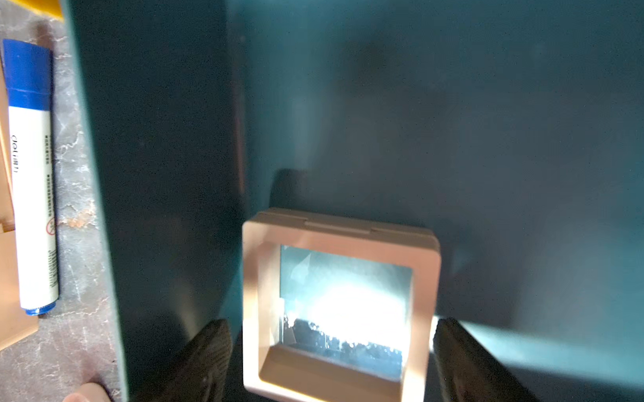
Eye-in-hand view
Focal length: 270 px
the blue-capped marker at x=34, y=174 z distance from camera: 15.0 cm
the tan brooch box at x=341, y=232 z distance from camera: 9.2 cm
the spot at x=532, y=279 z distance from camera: 9.4 cm
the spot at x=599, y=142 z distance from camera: 8.1 cm
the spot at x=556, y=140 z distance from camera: 8.4 cm
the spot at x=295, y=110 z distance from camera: 10.6 cm
